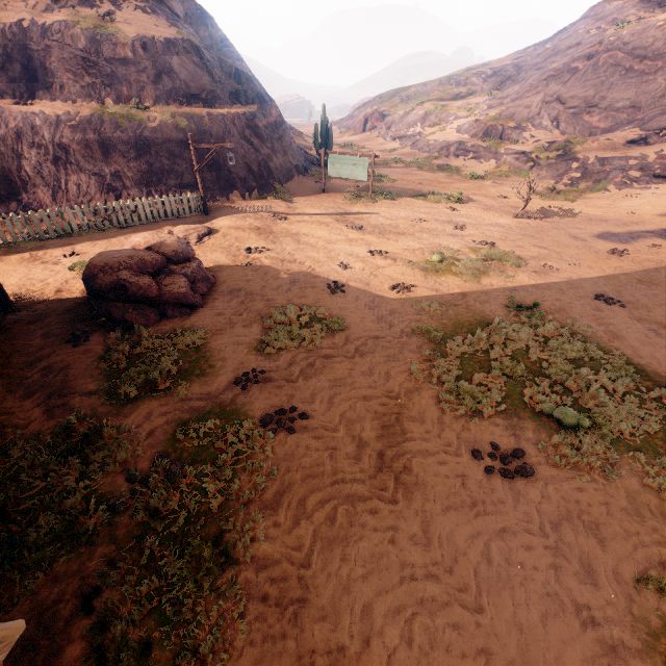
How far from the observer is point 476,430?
5.70m

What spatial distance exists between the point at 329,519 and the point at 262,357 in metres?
3.58

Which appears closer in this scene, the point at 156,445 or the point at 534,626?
the point at 534,626

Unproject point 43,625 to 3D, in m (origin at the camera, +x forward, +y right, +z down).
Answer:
(3.40, -2.96, 2.99)

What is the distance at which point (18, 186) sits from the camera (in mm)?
12953

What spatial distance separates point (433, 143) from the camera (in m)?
32.4

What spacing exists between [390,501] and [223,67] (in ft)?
83.0

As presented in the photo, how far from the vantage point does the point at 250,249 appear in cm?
1181

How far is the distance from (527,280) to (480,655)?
9826 millimetres

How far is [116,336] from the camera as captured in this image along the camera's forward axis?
22.9ft

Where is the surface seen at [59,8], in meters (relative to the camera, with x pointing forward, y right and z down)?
(18.09, -14.84, -17.61)

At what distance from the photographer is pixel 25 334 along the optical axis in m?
7.46

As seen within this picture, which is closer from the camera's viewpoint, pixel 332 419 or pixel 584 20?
pixel 332 419

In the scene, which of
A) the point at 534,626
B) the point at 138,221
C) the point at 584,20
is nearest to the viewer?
the point at 534,626

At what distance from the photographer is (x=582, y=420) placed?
18.6 feet

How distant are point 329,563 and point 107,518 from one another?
2.88 metres

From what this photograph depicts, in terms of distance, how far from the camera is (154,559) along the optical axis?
12.9ft

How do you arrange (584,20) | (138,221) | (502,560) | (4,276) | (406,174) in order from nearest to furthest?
1. (502,560)
2. (4,276)
3. (138,221)
4. (406,174)
5. (584,20)

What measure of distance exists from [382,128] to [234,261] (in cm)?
4085

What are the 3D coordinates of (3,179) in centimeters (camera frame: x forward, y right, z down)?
(1282, -1268, -591)

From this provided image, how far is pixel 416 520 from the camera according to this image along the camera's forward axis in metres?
4.42

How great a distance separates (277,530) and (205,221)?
1321cm

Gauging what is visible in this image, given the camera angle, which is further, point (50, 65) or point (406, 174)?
point (406, 174)
